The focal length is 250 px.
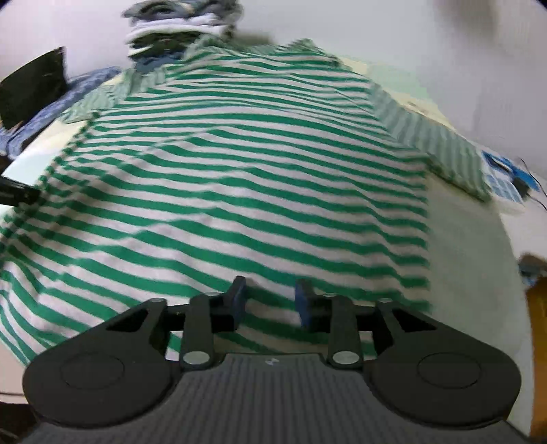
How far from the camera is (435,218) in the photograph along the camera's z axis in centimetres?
20.4

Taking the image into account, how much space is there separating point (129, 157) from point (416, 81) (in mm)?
640

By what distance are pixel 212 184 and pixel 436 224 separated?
8.09 inches

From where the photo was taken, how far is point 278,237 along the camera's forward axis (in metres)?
0.180

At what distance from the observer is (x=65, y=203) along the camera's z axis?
0.610 ft

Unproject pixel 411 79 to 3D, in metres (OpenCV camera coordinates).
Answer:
(0.349, -0.368, 0.491)

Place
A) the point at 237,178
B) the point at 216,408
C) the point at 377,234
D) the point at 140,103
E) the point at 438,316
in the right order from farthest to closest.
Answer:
the point at 140,103
the point at 237,178
the point at 377,234
the point at 438,316
the point at 216,408

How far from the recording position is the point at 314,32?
52.0 cm

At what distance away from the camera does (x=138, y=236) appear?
0.173m

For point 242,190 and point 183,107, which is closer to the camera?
point 242,190

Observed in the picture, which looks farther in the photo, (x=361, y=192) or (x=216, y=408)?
(x=361, y=192)

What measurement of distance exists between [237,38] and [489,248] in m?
0.731

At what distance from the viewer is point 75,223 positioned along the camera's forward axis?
17.5cm

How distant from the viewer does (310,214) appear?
0.639 feet

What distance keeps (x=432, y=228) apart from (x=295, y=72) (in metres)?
0.318

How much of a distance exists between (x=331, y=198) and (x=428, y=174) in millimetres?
139

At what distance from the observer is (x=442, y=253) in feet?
0.590

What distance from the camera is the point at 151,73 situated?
1.223 feet

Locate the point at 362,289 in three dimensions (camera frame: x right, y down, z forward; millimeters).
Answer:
(59, 43, 157)

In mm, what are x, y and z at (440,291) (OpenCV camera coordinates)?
(128, 52, 158)

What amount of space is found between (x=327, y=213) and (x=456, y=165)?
215 millimetres

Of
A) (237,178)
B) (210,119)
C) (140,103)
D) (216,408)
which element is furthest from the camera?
(140,103)

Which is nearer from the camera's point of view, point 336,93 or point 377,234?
point 377,234
